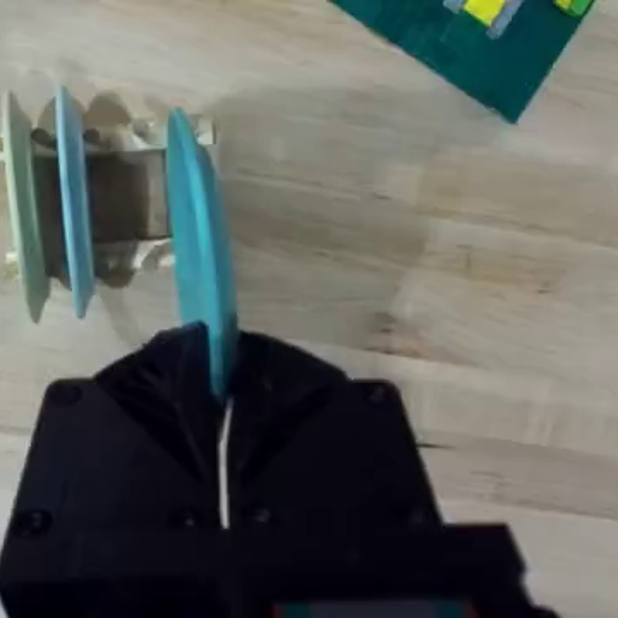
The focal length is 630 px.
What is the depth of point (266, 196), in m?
0.383
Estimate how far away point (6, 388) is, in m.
0.396
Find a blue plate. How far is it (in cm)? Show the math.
Pixel: (69, 122)
Endpoints: (65, 89), (84, 315)
Apparent size = sqrt((84 - 65)^2 + (315 - 89)^2) = 227 px
True size ≈ 10.3 cm
Distance = focal length * true size / apparent size = 630 * 10.3 / 227 = 28.6 cm
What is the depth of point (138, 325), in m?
0.393
